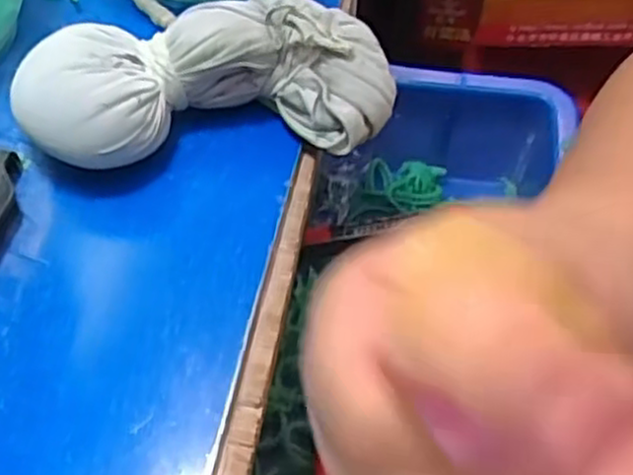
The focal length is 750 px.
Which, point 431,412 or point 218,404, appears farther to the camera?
point 218,404

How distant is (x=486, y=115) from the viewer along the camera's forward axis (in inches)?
16.15

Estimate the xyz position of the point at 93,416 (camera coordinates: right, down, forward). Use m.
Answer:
(-0.068, 0.054, 0.226)

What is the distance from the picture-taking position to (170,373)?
0.235 meters

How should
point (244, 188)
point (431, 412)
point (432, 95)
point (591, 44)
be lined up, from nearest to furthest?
point (431, 412) < point (244, 188) < point (432, 95) < point (591, 44)

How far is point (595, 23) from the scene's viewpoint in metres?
0.577

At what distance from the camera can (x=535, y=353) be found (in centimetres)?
15.0

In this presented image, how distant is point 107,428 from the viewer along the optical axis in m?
0.224

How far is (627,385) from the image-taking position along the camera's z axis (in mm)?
150

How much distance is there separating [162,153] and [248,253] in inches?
2.25

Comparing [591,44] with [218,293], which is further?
[591,44]

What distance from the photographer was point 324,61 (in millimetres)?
277

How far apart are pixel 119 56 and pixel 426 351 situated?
0.569 feet

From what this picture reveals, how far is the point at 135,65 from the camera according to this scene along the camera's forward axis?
0.267 m

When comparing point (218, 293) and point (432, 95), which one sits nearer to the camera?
point (218, 293)

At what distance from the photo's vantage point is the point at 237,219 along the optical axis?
26.7cm

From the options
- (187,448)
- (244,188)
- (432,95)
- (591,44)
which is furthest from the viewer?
(591,44)

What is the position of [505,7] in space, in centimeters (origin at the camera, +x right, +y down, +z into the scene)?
(13.6, -16.9, 56.5)

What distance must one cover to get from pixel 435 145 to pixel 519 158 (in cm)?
4.5

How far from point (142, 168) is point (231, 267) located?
0.178 feet

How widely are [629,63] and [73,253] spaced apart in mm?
235

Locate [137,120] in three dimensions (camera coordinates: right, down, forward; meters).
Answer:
(-0.063, -0.041, 0.257)

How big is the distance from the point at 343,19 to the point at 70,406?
0.557 ft
